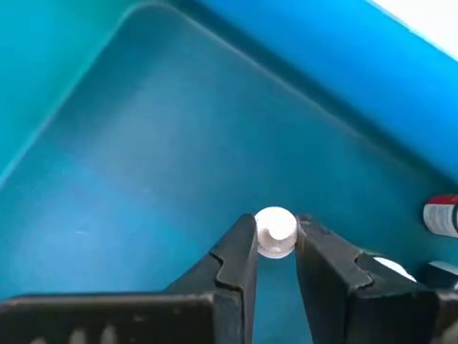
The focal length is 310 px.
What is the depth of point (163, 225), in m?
0.143
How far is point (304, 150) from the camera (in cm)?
14.5
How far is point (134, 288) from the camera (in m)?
0.141
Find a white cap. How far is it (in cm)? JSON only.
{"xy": [276, 220], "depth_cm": 10.5}
